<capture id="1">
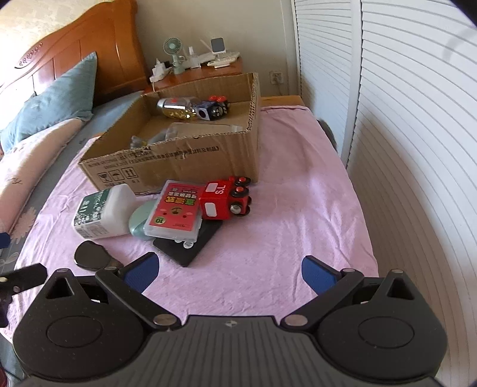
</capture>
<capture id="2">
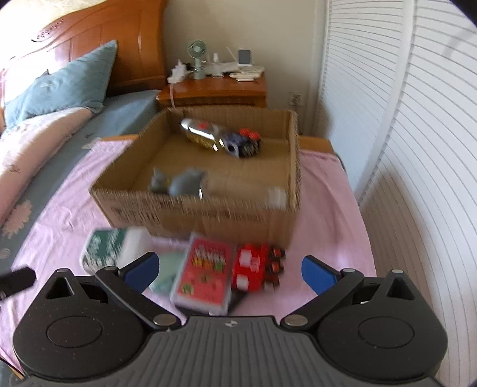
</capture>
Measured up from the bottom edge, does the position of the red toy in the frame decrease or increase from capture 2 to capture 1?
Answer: increase
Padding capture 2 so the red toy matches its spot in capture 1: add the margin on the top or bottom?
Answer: bottom
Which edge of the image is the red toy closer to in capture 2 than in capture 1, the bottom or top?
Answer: bottom
